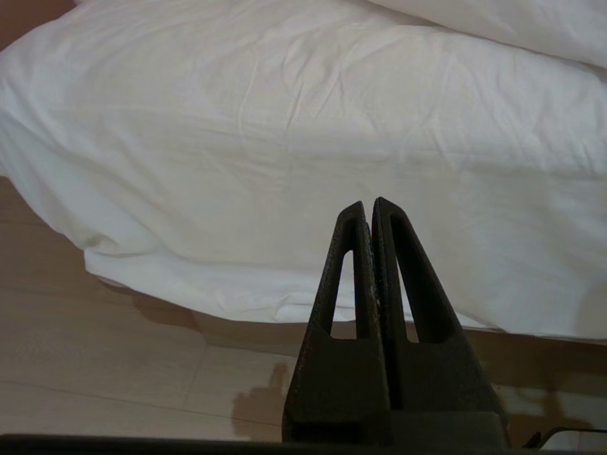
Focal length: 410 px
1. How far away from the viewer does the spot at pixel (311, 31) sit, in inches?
18.2 inches.
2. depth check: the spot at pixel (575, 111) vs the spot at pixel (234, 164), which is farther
The spot at pixel (234, 164).
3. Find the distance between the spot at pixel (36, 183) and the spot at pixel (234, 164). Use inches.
10.9 inches.
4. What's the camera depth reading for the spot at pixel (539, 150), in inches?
13.6 inches.
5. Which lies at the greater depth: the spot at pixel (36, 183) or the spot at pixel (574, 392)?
The spot at pixel (574, 392).
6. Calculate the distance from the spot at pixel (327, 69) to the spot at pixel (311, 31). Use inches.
3.3 inches.
